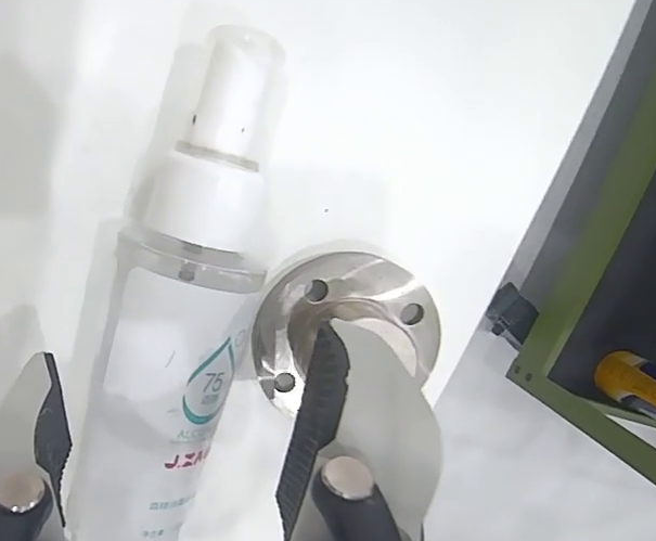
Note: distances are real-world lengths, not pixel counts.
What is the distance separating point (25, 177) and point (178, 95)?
4.9 cm

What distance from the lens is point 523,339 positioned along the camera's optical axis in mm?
815

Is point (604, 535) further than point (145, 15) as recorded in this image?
Yes

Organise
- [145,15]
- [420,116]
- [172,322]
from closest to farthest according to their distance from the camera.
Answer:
[172,322], [145,15], [420,116]

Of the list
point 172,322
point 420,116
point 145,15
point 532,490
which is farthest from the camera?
point 532,490

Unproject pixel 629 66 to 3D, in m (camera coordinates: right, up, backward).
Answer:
(0.411, 0.278, -0.875)

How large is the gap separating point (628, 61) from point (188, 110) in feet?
2.92

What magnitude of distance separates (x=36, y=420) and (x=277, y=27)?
118 mm

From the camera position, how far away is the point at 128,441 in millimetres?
123

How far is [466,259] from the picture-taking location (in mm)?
174

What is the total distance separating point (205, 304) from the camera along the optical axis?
0.403ft

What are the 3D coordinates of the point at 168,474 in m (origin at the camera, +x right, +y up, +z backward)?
(-0.042, -0.054, -0.127)

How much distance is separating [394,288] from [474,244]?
2.8 cm

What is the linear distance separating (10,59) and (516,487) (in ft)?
3.50

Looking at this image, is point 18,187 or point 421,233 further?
point 421,233

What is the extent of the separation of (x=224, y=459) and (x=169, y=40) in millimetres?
129

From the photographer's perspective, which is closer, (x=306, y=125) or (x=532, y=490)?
(x=306, y=125)

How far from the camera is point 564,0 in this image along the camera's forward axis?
16.5 centimetres

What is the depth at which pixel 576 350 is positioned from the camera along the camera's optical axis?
0.79 meters

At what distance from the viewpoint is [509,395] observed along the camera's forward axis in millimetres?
952

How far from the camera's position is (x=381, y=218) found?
0.17m

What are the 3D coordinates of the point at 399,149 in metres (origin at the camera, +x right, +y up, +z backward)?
(0.018, 0.033, -0.163)

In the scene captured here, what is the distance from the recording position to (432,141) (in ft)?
0.54
